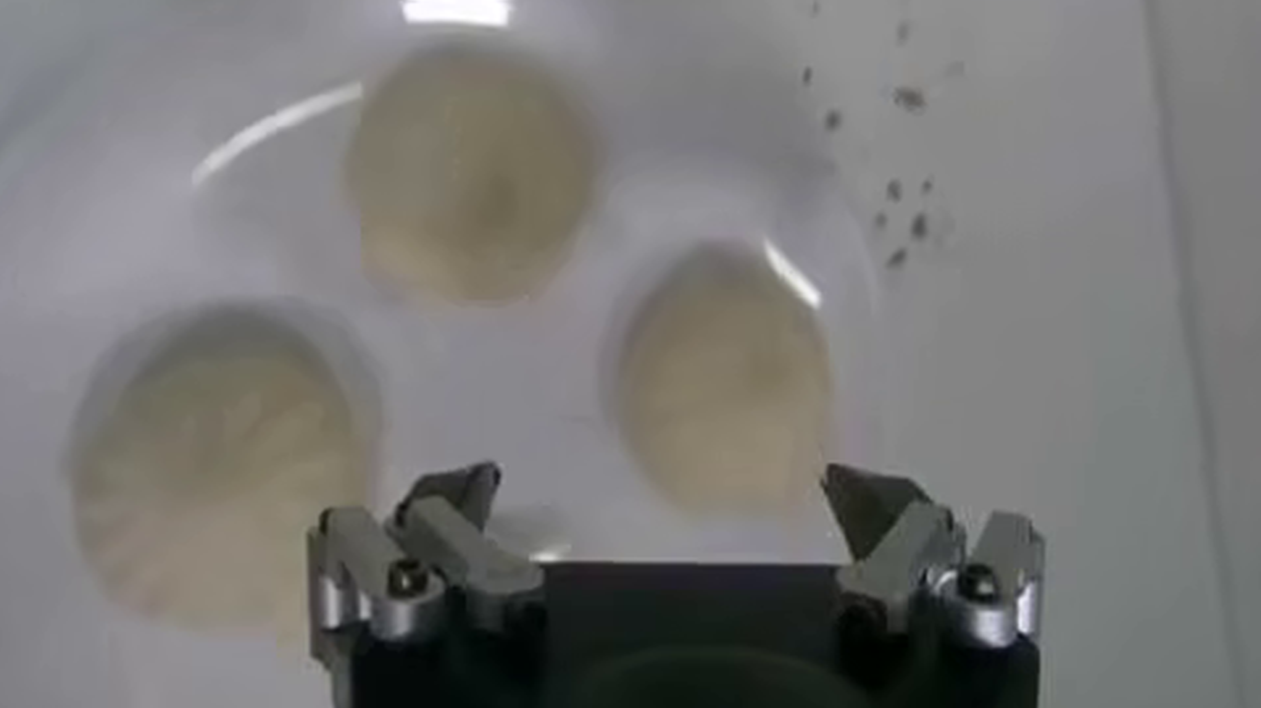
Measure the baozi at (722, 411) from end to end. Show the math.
Real size ~ 10.0 cm
Edges: (722, 248), (722, 511)
Size in pixels = 511 - 248 = 263 px
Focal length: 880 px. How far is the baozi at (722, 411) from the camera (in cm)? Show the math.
Distance = focal length * real size / size in pixels = 880 * 10.0 / 263 = 33.5 cm
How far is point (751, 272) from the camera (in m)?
0.340
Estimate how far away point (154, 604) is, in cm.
23.4
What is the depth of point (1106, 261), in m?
0.415
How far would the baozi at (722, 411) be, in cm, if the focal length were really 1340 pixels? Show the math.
Distance = focal length * real size / size in pixels = 1340 * 10.0 / 263 = 51.0 cm
